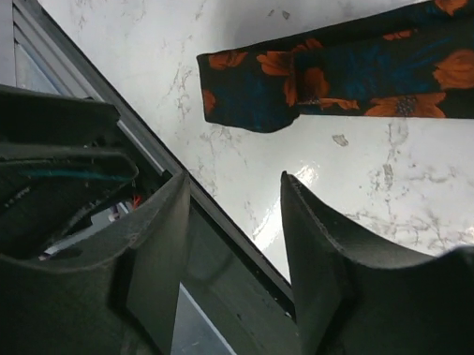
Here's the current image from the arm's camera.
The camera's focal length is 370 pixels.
Project the fingertip-to-fabric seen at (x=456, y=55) vector onto the approach axis: how long is it?
Options: 3 centimeters | 5 centimeters
=> 5 centimeters
can u tell if the fabric is left or right of gripper
Options: right | left
=> right
